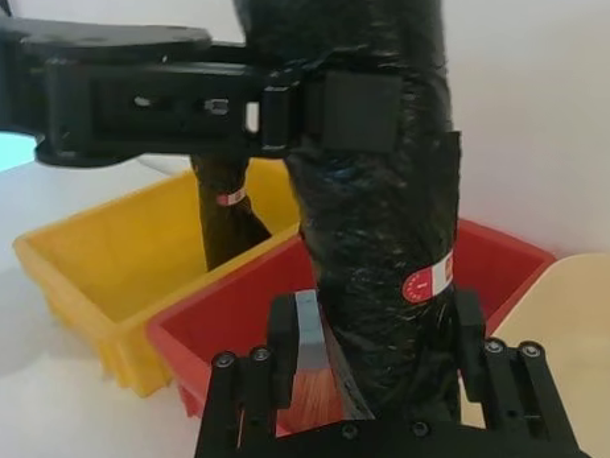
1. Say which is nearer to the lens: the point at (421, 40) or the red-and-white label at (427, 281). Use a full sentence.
Comparing the point at (421, 40) with the red-and-white label at (427, 281), the nearer to the camera is the point at (421, 40).
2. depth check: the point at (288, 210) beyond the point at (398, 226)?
Yes.
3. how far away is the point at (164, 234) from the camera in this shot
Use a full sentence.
Judging by eye, the point at (164, 234) is 539 millimeters from the camera.
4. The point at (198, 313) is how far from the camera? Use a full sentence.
The estimated depth of the point at (198, 313) from the camera is 363 millimeters.
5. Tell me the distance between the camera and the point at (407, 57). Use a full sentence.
In this image, the depth of the point at (407, 57) is roughly 125 millimeters.
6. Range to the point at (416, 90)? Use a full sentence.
The camera sees the point at (416, 90) at a depth of 130 millimeters.
